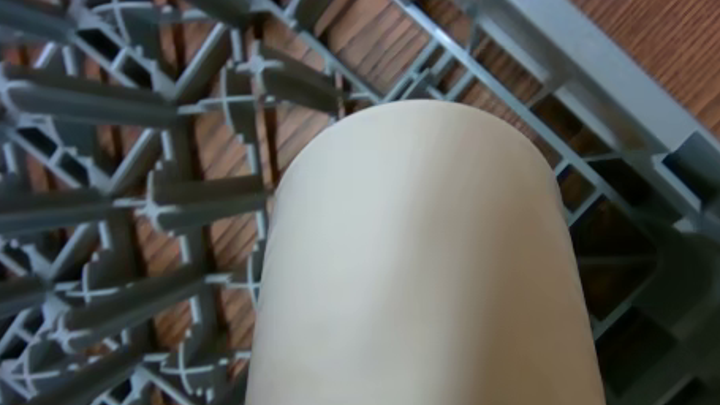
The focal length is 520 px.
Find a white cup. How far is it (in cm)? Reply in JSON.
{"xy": [421, 315], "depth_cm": 7.1}
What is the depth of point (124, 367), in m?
0.237
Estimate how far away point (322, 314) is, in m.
0.075
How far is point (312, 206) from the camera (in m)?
0.087
